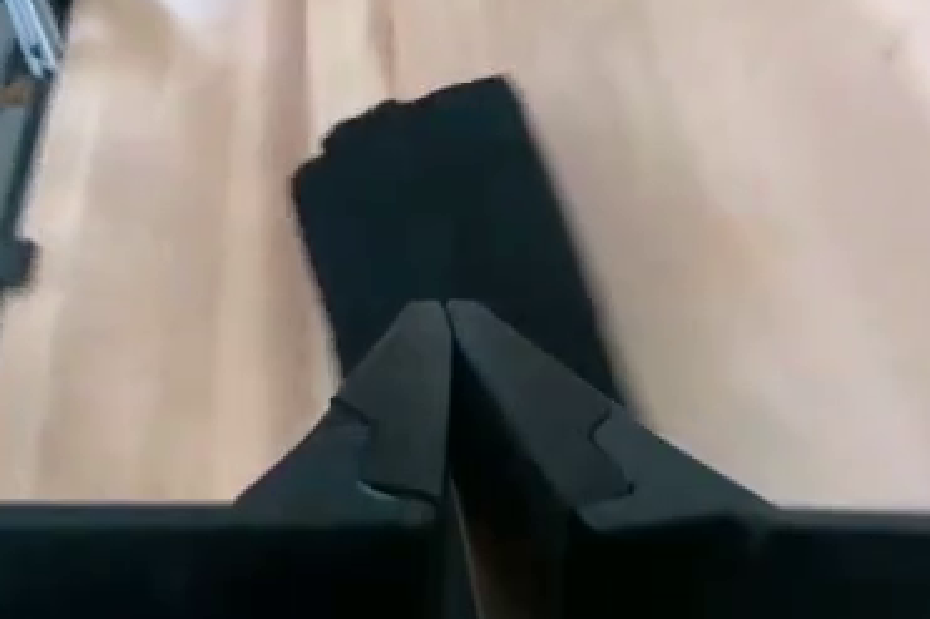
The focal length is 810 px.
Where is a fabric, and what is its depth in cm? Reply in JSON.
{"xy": [424, 191], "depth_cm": 29.0}
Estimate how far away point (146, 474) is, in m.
0.321
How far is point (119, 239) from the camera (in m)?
0.405
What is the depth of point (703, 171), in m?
0.289
